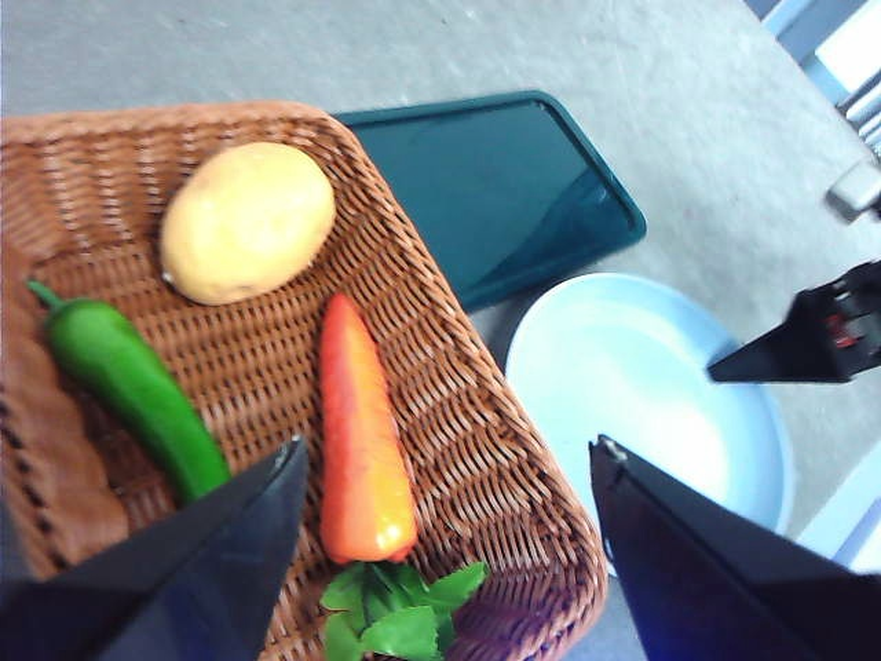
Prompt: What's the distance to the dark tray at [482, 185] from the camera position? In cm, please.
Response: Roughly 46.2 cm from the viewpoint.

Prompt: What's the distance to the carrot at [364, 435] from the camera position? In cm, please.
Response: Roughly 27.9 cm from the viewpoint.

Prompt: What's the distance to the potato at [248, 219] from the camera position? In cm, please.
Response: Roughly 27.8 cm from the viewpoint.

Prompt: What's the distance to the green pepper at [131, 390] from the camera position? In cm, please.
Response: Roughly 25.0 cm from the viewpoint.

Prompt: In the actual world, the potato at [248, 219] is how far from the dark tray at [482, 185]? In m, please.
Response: 0.223 m

